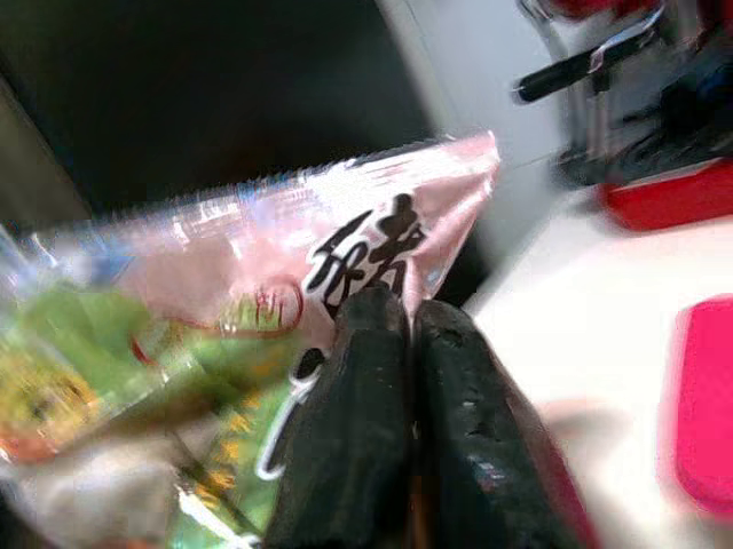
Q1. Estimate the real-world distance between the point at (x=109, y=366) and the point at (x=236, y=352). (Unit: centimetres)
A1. about 2.6 cm

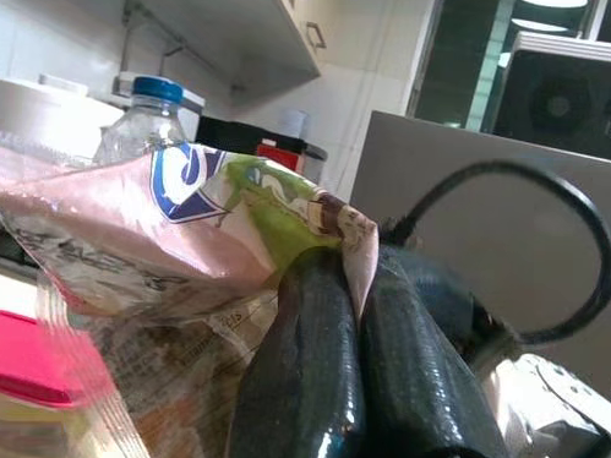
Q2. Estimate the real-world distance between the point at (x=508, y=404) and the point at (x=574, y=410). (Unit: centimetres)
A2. about 5.3 cm

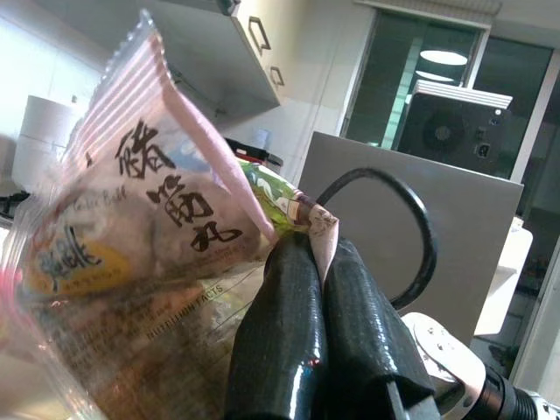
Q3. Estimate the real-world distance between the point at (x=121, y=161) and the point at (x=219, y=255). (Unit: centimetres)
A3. about 3.6 cm

